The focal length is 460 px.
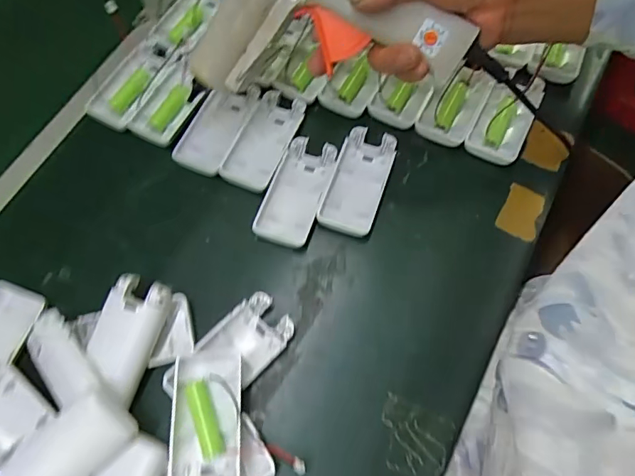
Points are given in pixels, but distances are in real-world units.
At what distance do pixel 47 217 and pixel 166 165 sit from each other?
10.7 cm

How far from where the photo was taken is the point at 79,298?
0.36m

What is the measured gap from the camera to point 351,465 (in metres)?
0.32

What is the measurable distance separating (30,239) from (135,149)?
11.3 centimetres

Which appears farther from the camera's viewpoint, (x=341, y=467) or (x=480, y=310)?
(x=480, y=310)

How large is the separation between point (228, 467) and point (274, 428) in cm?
4.0

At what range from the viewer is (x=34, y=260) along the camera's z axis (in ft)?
1.25

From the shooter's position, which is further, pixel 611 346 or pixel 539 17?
pixel 539 17

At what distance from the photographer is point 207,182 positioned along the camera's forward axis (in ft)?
1.29

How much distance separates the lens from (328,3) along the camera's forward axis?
1.051 feet

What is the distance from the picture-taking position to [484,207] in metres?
0.39

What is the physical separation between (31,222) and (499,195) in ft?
1.29

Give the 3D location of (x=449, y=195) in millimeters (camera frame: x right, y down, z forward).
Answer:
(111, -36, 393)

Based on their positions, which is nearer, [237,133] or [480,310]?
[480,310]

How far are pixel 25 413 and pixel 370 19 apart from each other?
36.0 cm

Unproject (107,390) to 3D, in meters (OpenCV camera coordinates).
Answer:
(-0.140, 0.102, 0.310)

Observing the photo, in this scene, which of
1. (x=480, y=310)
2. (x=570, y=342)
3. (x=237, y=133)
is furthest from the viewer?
(x=237, y=133)

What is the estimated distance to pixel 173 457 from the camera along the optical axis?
299 millimetres

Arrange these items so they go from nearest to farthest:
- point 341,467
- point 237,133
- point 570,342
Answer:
1. point 570,342
2. point 341,467
3. point 237,133

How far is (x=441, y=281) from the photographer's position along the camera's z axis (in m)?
0.36

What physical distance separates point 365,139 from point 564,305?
0.22m

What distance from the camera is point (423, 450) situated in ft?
1.05

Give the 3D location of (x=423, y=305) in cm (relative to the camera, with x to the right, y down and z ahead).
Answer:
(8.2, 5.2, 35.8)
